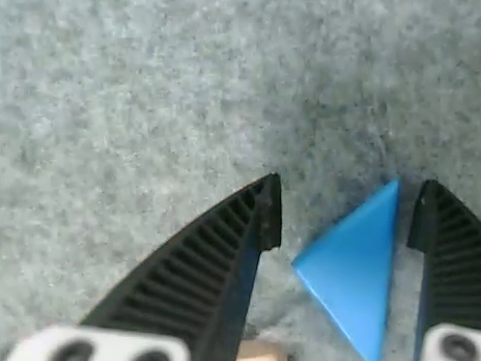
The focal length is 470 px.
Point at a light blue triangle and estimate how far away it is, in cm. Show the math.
Position in the image: (352, 278)
Edges: (293, 264), (392, 273)
Size in the image = √((392 − 293)² + (273 − 264)²) = 99 px
True size ≈ 2.5 cm
Depth = focal length × true size ÷ size in the image = 470 × 2.5 ÷ 99 = 11.9 cm
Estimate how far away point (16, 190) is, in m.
0.15
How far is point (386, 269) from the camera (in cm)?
11.6
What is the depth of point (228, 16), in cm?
13.0
